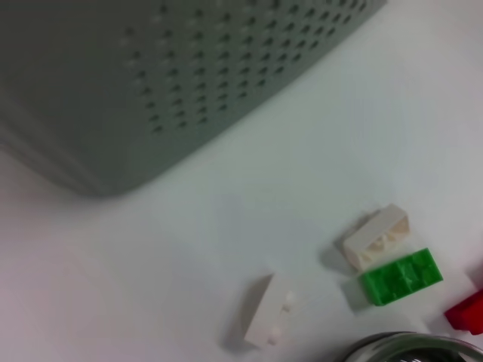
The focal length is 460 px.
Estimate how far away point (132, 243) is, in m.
0.221
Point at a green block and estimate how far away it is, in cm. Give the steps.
Location: (401, 277)
Edges: (364, 292), (435, 264)
Span in the image = √((435 − 364)² + (292 − 264)²) = 76 px
Actual span ≈ 3.5 cm
Depth = focal length × actual span / span in the image = 460 × 3.5 / 76 = 21.2 cm
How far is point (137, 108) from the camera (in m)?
0.145
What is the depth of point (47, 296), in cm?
21.4
